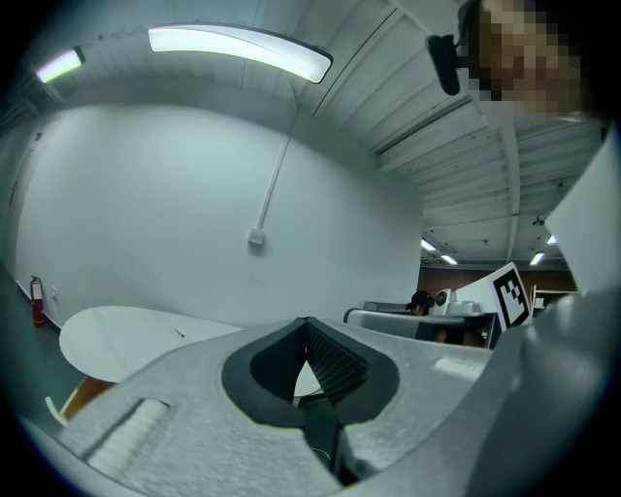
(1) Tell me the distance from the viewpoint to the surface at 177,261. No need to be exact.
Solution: 72 cm
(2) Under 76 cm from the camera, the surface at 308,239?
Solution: Nope
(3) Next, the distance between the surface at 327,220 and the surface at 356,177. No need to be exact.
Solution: 58 cm
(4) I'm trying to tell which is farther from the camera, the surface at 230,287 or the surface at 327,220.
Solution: The surface at 327,220
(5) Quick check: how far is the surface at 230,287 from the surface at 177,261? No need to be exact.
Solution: 38 cm
